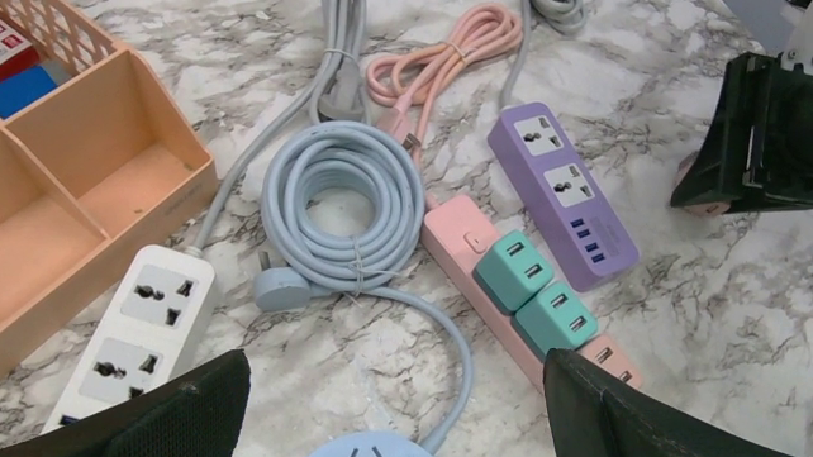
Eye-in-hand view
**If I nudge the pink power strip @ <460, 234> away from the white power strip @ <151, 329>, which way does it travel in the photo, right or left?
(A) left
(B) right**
B

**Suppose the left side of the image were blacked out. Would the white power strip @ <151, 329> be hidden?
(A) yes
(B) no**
A

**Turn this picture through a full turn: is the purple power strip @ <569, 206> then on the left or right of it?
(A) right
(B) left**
A

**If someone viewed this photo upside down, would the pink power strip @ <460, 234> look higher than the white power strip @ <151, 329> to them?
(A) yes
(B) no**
B

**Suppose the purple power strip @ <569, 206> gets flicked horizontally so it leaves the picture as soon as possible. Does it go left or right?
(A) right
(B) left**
A

